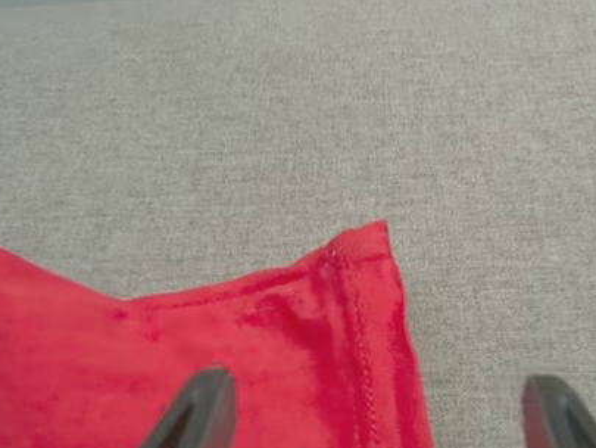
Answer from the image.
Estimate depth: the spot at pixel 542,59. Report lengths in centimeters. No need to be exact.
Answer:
28 centimeters
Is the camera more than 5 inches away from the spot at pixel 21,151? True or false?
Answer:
true
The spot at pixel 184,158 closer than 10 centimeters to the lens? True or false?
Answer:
false
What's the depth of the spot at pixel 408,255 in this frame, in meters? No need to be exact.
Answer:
0.21 meters
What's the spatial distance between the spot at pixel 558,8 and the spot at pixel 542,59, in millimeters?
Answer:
52 millimeters
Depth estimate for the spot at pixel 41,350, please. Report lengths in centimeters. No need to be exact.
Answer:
18 centimeters
